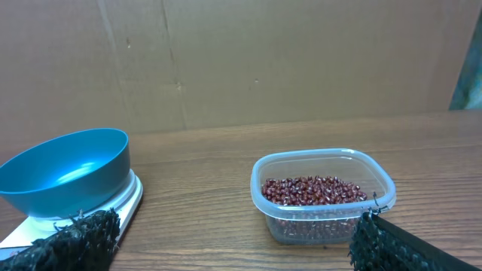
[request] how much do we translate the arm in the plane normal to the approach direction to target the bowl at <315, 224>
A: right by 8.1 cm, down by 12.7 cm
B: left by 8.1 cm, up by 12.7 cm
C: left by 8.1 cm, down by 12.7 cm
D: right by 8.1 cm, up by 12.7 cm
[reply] A
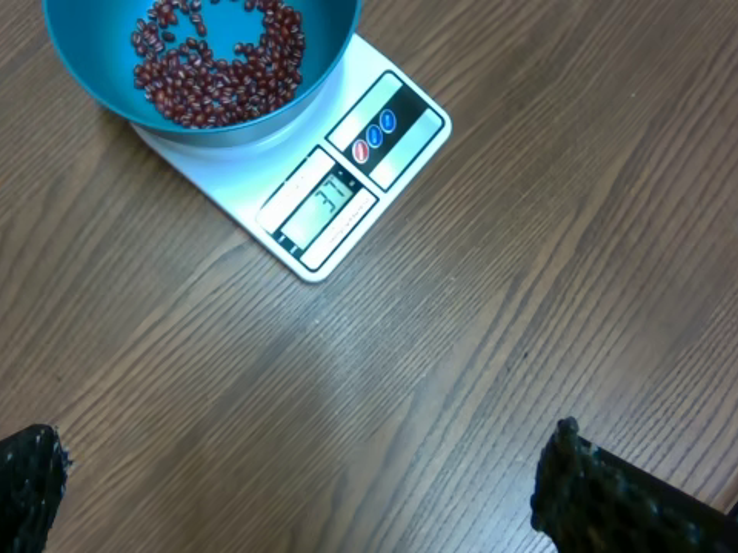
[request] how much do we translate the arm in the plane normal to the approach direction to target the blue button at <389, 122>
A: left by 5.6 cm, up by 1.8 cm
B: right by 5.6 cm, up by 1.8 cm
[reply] B
